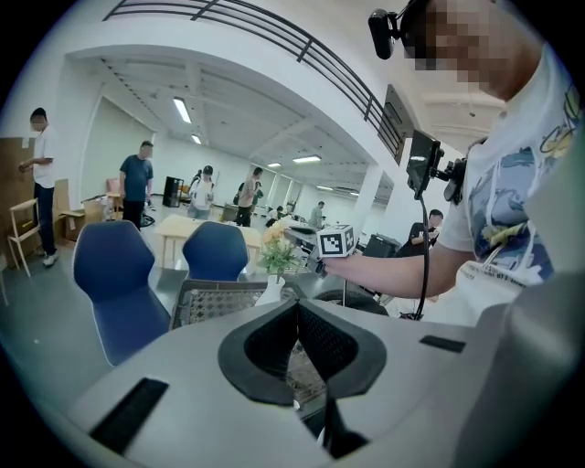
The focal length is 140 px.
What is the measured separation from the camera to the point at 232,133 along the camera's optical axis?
3.568 meters

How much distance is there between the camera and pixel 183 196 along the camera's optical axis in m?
4.221

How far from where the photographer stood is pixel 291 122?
93.70 inches

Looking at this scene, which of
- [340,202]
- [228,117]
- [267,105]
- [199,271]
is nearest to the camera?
[199,271]

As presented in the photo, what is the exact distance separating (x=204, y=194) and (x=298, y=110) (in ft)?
7.103

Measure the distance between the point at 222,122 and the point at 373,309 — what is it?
4.810 meters

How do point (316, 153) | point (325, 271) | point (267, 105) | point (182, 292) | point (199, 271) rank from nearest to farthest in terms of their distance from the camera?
point (325, 271) < point (182, 292) < point (199, 271) < point (267, 105) < point (316, 153)

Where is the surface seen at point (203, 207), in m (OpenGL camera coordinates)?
(-1.606, 0.446, -2.164)

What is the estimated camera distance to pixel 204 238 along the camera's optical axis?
0.817 metres

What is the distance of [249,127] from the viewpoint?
9.769 ft

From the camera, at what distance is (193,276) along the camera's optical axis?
0.819 meters

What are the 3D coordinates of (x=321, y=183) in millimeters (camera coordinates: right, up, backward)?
(982, 1832, -4849)

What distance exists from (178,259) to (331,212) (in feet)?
15.123

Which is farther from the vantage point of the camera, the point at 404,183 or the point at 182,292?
the point at 404,183

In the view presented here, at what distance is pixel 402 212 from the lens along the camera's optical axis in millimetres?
2638

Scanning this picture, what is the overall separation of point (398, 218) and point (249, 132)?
446.2 cm

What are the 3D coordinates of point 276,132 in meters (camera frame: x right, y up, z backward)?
(-0.452, 2.525, -3.020)

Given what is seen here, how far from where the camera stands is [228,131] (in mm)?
3397

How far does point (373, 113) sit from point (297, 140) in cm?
184.4

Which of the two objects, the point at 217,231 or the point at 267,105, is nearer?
the point at 217,231

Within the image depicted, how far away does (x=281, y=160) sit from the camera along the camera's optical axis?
4.625 m

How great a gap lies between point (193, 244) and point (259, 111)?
2850mm

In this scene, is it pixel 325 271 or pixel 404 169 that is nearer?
pixel 325 271
